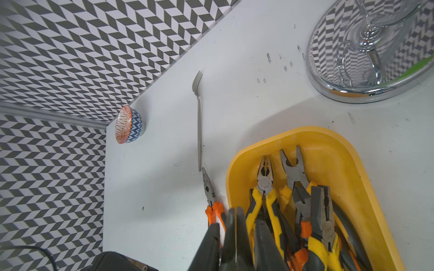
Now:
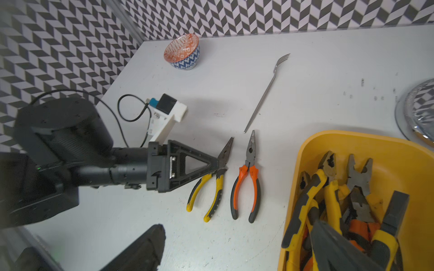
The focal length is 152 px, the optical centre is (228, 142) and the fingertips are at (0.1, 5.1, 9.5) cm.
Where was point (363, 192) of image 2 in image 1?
[302, 185]
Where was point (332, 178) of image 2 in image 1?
[268, 189]
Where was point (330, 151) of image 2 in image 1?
[263, 157]
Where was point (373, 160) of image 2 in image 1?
[301, 146]
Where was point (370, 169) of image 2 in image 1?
[301, 157]
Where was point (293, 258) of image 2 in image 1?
out of view
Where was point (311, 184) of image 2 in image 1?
[248, 211]
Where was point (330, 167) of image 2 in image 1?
[265, 176]
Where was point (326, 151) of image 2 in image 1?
[260, 158]
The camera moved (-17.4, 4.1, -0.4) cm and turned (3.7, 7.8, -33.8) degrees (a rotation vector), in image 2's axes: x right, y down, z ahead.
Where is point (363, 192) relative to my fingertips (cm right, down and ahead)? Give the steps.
Match in image 1: (302, 185)
Lens distortion: small
Corrected for the turn = (302, 185) rotated by (-3.7, -7.8, 33.8) degrees = (243, 221)
Disparity in x = 243 − 363 = -120 px
Pixels from centre = 243 − 228 = 15 px
Depth = (focal length × move right − pixels from centre × move ahead) / disparity = (152 × (-17.4) − 15 × (-0.4)) / (-120) = (-2644.8 − (-6)) / (-120) = -2638.8 / (-120) = 22.0 cm
Right of the camera ≈ 19.5 cm
Down from the camera ≈ 6.8 cm
Offset = (right, down, depth) − fingertips = (19.5, 6.8, 22.0) − (0.1, 5.1, 9.5) = (19.4, 1.7, 12.5) cm
Between the fingers? no
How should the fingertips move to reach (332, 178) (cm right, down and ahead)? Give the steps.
Match in image 1: (268, 189)
Lens distortion: small
Corrected for the turn = (268, 189) rotated by (-3.7, -7.8, 33.8) degrees = (213, 207)
Disparity in x = 213 − 332 = -119 px
Pixels from centre = 213 − 228 = -15 px
Depth = (focal length × move right − pixels from centre × move ahead) / disparity = (152 × (-17.4) − (-15) × (-0.4)) / (-119) = (-2644.8 − 6) / (-119) = -2650.8 / (-119) = 22.3 cm
Right of the camera ≈ 15.2 cm
Down from the camera ≈ 4.9 cm
Offset = (right, down, depth) − fingertips = (15.2, 4.9, 22.3) − (0.1, 5.1, 9.5) = (15.1, -0.2, 12.8) cm
Between the fingers? no
